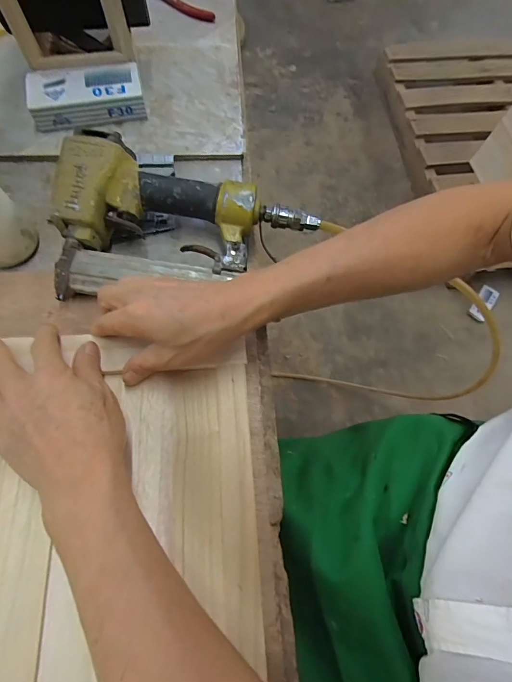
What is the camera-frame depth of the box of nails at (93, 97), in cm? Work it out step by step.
Edges: (26, 103), (141, 90)
True size across the line of sight ~ 13.6 cm
Apparent size = sqrt((141 - 26)**2 + (103 - 90)**2) = 116 px
Focal length ~ 360 px
Distance = focal length * true size / apparent size = 360 * 13.6 / 116 = 42.2 cm
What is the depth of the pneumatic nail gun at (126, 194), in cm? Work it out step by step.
Edges: (58, 258), (320, 223)
True size across the line of sight ~ 26.1 cm
Apparent size = sqrt((320 - 58)**2 + (258 - 223)**2) = 264 px
Distance = focal length * true size / apparent size = 360 * 26.1 / 264 = 35.6 cm
